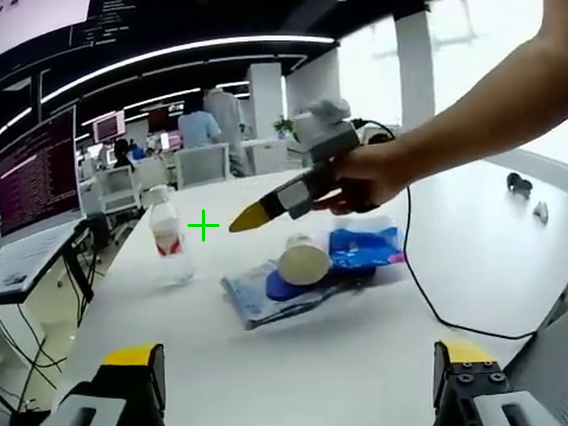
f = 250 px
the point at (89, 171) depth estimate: 406 cm
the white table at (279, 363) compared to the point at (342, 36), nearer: The white table at (279, 363)
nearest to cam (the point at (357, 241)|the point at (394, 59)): The point at (357, 241)
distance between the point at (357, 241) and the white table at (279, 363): 23 cm
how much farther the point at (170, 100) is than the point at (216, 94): 300 cm
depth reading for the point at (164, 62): 408 cm
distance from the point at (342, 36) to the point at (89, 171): 561 cm
